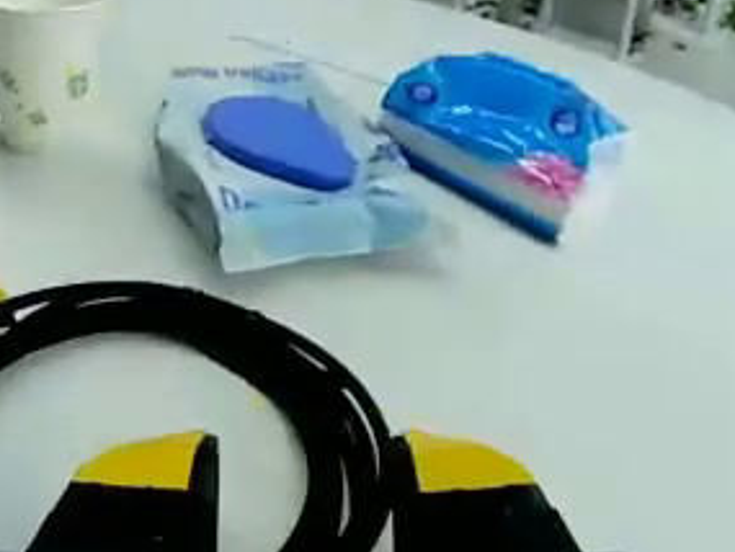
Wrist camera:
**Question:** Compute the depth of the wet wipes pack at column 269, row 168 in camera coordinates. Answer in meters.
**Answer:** 0.246 m.

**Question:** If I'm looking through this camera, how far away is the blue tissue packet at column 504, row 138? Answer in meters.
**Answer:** 0.284 m.

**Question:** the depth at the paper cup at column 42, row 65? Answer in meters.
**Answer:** 0.223 m.

